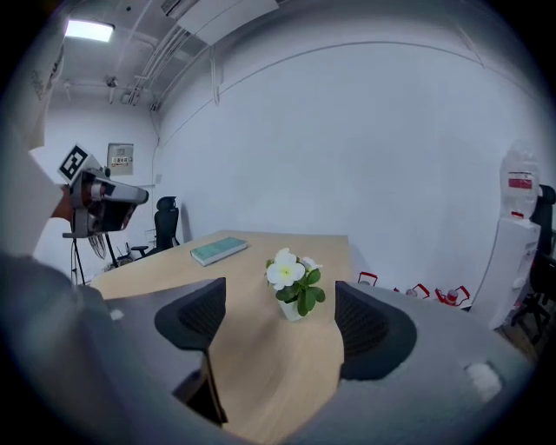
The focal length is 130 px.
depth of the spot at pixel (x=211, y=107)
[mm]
1003 millimetres
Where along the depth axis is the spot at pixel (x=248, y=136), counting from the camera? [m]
0.890 metres
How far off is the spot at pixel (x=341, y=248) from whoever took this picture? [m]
0.546 metres
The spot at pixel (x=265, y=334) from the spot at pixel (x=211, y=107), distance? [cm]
169.5 centimetres
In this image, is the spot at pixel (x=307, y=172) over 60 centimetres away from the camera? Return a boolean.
true
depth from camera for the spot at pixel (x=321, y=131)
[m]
0.677 metres
